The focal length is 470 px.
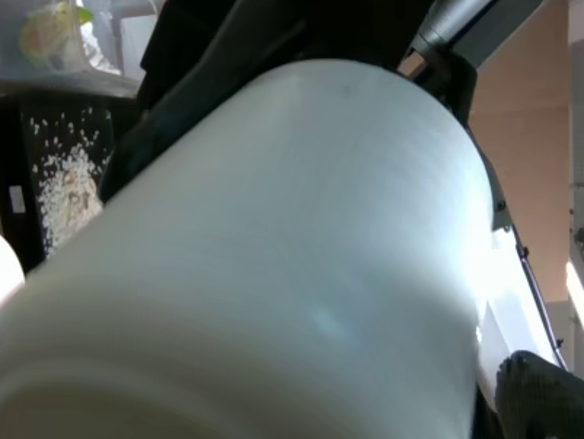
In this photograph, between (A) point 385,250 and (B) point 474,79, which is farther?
(B) point 474,79

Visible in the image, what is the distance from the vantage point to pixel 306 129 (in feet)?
0.27

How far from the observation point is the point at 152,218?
61mm

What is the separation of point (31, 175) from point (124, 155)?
0.41 metres

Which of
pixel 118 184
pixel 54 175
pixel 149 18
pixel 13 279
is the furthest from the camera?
pixel 149 18

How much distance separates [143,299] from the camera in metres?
0.05

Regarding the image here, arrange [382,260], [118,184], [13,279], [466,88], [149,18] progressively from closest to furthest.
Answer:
[382,260] < [118,184] < [466,88] < [13,279] < [149,18]

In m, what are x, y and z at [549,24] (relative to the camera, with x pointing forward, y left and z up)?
(0.909, -0.489, 0.372)

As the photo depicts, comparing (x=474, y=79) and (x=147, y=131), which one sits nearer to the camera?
(x=147, y=131)

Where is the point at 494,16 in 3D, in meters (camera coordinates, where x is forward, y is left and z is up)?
(0.216, -0.092, 0.092)

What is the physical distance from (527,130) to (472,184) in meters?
0.97

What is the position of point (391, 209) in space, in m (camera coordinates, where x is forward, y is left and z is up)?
(0.073, -0.015, 0.002)

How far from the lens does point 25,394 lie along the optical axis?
5.0 centimetres

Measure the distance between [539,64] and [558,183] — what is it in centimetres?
23.5

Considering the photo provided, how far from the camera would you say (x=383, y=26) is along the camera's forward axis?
0.481 ft

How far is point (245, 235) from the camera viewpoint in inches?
2.31

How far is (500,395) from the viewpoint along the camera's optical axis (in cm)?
9.8

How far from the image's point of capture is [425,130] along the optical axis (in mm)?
92

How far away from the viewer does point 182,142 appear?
0.281 feet

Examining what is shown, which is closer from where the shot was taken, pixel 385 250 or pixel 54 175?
pixel 385 250

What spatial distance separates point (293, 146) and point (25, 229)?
0.40 m

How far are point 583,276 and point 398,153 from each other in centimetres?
349.1

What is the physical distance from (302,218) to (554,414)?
2.17 inches
